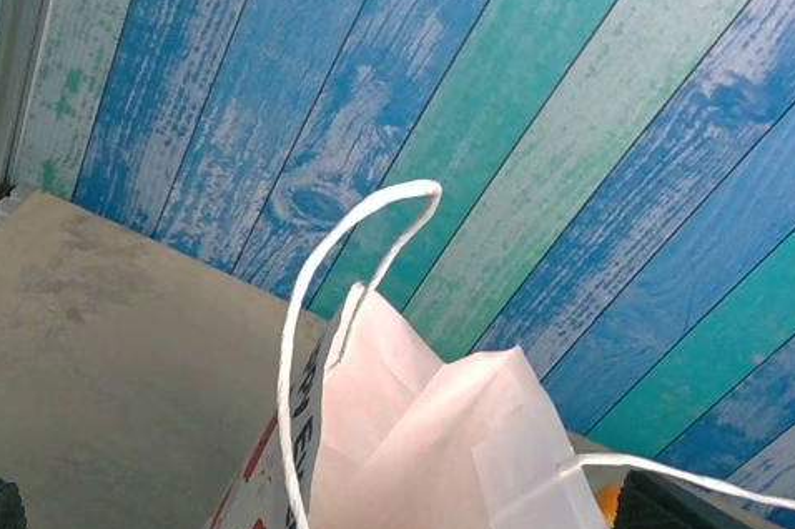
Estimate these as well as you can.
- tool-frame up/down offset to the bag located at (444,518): 178 millimeters down
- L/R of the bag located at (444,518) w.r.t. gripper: right
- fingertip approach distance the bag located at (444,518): 166 millimeters
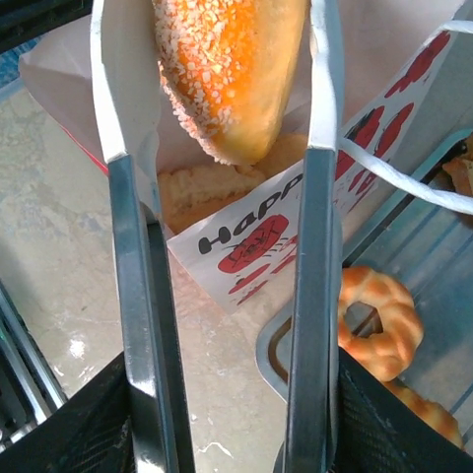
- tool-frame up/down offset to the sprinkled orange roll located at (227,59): 66 millimeters up
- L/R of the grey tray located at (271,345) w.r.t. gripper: right
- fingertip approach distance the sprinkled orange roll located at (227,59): 62 millimeters
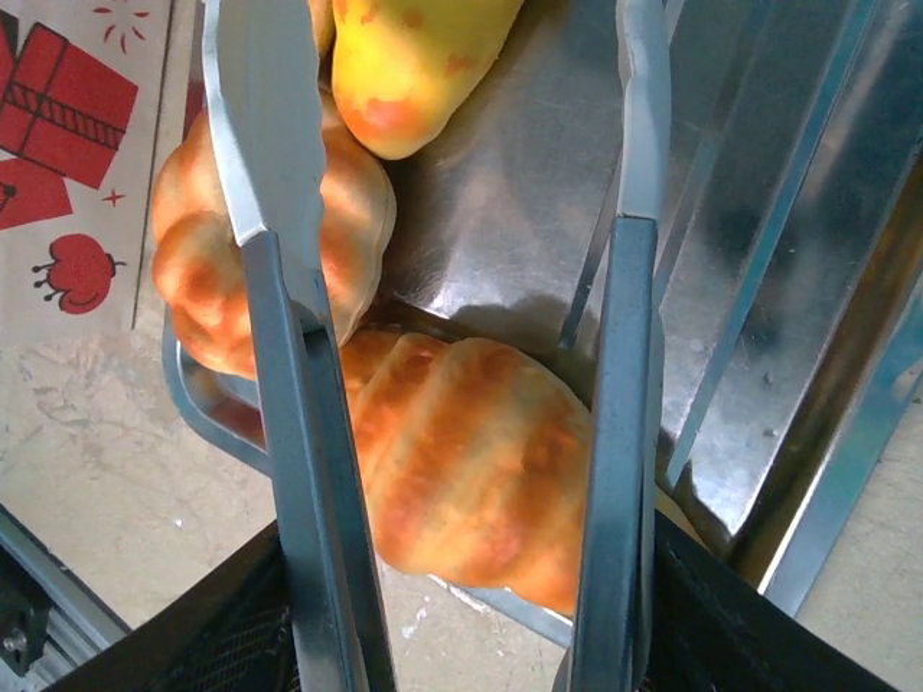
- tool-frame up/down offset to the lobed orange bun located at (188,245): 9 millimeters up
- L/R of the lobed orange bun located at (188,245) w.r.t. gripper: left
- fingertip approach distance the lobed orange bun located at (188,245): 127 millimeters
